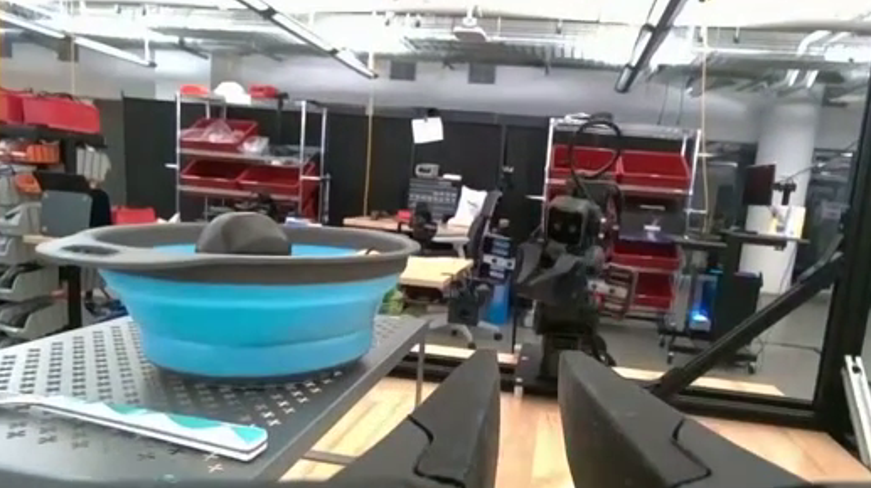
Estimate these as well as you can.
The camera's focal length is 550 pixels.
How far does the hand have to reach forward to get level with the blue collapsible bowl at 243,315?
15.9 centimetres
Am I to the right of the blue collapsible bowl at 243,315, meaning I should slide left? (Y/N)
Y
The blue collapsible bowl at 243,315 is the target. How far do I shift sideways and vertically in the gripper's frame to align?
left by 13.2 centimetres; down by 5.4 centimetres
